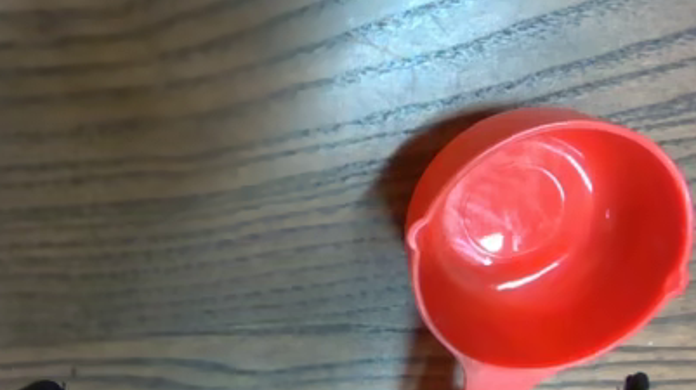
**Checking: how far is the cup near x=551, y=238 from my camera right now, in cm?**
The camera is 15.5 centimetres from the cup near x=551, y=238.

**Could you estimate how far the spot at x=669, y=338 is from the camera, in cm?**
17.2 centimetres or so.

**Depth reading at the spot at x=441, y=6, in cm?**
Looks like 14.3 centimetres.

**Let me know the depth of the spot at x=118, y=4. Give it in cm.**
Approximately 13.7 centimetres.

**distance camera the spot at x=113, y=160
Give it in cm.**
Depth: 14.5 centimetres.

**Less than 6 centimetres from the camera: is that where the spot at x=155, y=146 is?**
no

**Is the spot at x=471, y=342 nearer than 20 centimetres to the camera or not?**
yes

